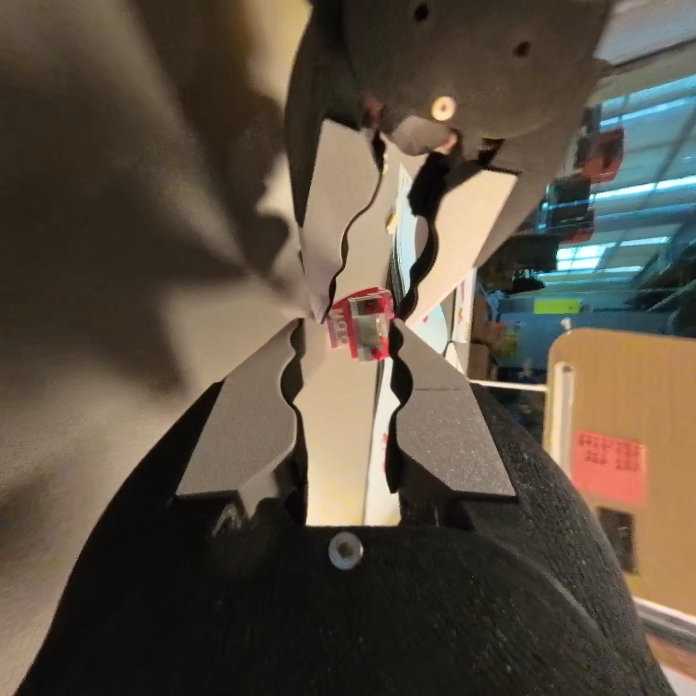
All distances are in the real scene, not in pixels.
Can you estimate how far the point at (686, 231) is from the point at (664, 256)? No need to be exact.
approx 41 cm

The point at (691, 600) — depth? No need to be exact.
I'd estimate 34 cm.

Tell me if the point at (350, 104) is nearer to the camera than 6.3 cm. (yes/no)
no

